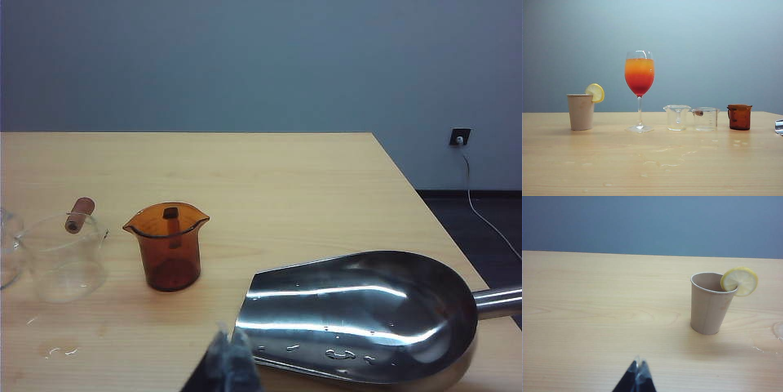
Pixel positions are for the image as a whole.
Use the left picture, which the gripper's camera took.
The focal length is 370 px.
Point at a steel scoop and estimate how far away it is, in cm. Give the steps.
Position in the image: (359, 314)
Edge pixels: (245, 296), (476, 333)
Apparent span = √((476 − 245)² + (333 − 296)²) = 234 px
True span ≈ 16.2 cm
Depth = focal length × true span ÷ apparent span = 370 × 16.2 ÷ 234 = 25.6 cm
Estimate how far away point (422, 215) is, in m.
0.449
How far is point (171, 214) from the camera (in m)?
0.347
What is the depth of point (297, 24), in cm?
157.8
